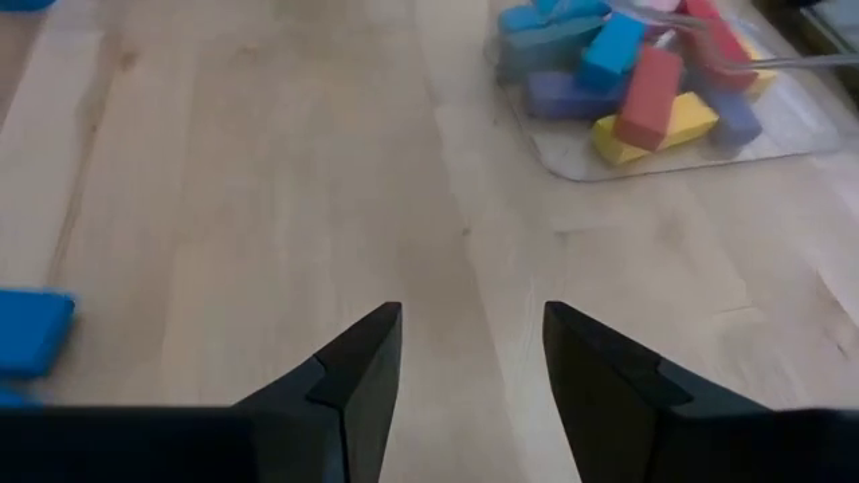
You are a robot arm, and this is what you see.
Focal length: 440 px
the light blue block at 612,51 vert. offset from the gripper's centerline, wrist cam: Up by 72 millimetres
fingertip-to-red block at 642,121 distance: 178 millimetres
jaw alignment to the yellow block at 693,118: Right by 142 millimetres, then up by 35 millimetres
the light blue block at 612,51 left/right of gripper: Right
forward TCP travel left to the yellow block at 693,118: 169 millimetres
axial distance tip to the light blue block at 612,51: 186 millimetres
